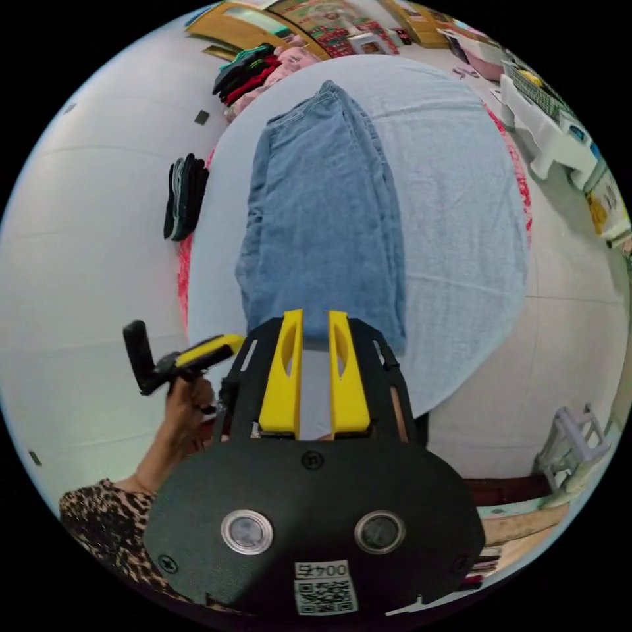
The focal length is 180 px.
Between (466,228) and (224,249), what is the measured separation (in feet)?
1.818

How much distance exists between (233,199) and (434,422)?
0.695m

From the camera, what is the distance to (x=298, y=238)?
297 millimetres

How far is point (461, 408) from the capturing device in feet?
0.619

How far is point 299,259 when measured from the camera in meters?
0.300

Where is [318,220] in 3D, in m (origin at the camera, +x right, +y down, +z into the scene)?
(0.002, -0.164, 0.270)

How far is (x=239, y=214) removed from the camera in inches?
16.47

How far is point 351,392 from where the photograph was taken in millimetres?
71

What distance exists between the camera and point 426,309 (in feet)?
0.680

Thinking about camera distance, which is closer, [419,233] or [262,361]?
[262,361]

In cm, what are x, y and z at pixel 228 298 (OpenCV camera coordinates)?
(-24.3, -6.4, 46.3)

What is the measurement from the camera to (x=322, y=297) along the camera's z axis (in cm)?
27.4

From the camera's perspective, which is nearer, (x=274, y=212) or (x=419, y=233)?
(x=419, y=233)

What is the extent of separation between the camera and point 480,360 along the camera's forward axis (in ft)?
0.558

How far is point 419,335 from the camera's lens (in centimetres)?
21.5

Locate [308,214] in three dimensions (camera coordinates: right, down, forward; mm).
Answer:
(-15, -180, 279)

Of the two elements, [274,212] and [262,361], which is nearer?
[262,361]

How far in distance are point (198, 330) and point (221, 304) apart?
240 millimetres

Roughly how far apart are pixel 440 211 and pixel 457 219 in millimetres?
24

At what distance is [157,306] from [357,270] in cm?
100.8

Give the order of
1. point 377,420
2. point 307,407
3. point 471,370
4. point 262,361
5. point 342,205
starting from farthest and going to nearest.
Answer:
1. point 307,407
2. point 342,205
3. point 471,370
4. point 262,361
5. point 377,420

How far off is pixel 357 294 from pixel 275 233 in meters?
0.207

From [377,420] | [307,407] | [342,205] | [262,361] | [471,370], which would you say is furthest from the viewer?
[307,407]
